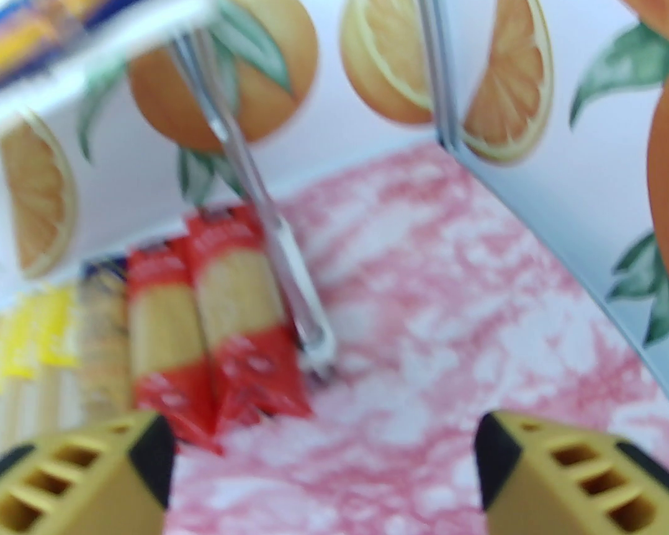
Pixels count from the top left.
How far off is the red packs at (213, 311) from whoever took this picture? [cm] ~35.0 cm
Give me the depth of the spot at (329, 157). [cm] ~64.1 cm
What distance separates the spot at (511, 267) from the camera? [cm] ~43.7 cm
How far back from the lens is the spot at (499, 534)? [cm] ~7.5 cm
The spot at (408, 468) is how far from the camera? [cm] ~31.7 cm
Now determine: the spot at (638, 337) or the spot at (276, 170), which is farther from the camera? the spot at (276, 170)
